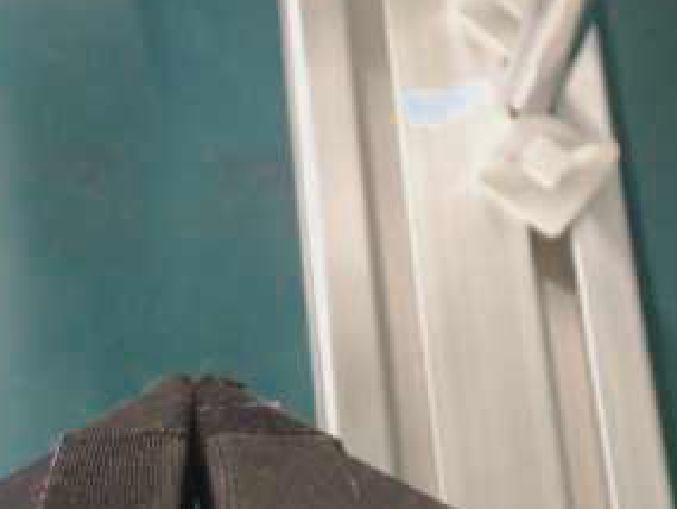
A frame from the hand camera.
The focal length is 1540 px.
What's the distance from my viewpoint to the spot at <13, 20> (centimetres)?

Approximately 33.3 centimetres

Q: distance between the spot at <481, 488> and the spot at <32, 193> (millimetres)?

Approximately 111 millimetres

